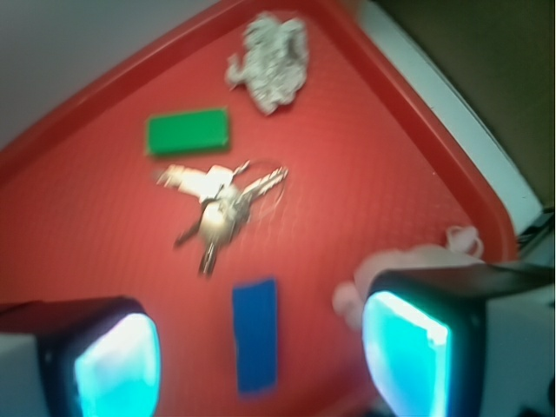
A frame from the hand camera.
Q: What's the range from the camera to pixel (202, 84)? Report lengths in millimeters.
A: approximately 220 millimeters
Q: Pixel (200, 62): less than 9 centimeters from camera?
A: no
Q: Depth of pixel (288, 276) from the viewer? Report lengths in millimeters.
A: approximately 194 millimeters
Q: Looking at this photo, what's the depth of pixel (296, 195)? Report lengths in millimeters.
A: approximately 202 millimeters
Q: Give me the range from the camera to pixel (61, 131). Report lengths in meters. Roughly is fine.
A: approximately 0.22 meters
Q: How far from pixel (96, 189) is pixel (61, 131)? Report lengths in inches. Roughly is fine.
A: approximately 2 inches
